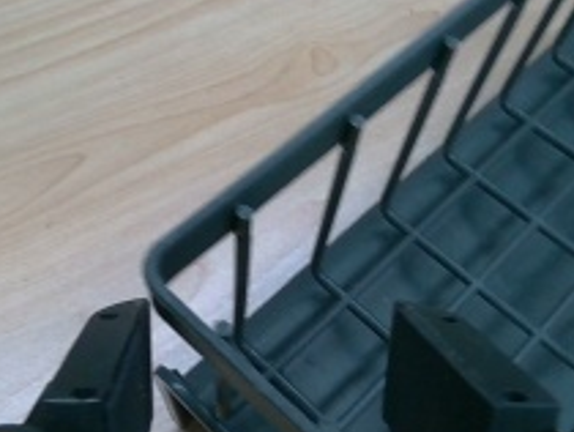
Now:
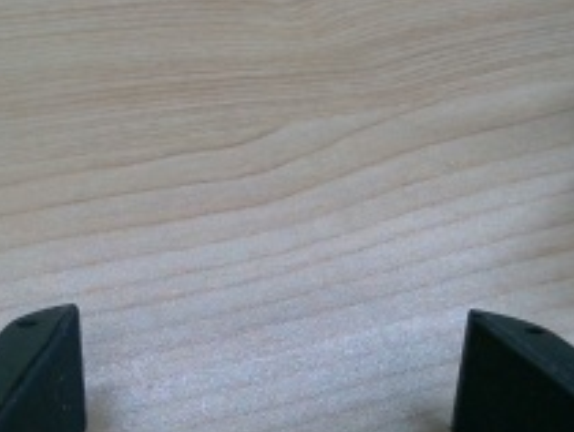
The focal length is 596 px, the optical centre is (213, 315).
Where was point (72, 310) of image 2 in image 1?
on the gripper
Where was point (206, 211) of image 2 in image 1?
out of view
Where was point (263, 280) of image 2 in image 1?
out of view
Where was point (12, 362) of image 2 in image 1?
on the gripper
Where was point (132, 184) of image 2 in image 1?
out of view
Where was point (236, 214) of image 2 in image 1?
out of view
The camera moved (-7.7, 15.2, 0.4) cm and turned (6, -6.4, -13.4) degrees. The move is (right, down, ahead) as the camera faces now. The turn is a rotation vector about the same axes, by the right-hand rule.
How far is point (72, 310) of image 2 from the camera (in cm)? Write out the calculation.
In image 1: it moves with the camera, so can't triangulate
Depth by eye ≈ 9.0 cm
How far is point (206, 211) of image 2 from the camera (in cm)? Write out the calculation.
In image 1: out of view, so can't triangulate
Depth by eye ≈ 13.1 cm
